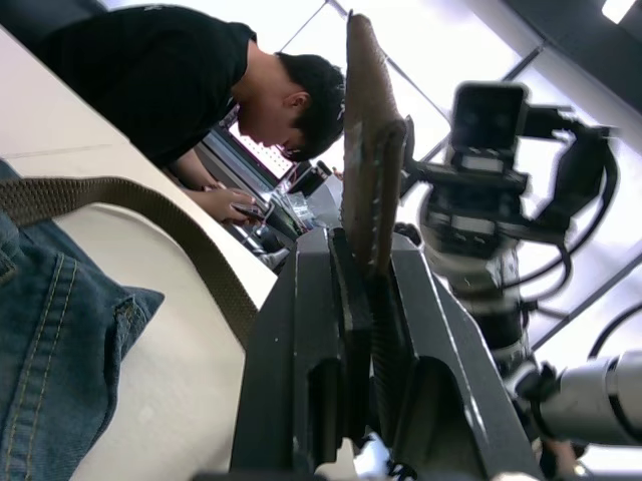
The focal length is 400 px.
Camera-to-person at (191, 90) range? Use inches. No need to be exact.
34
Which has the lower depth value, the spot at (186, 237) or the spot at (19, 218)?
spot at (19, 218)
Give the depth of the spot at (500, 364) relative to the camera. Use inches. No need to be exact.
14
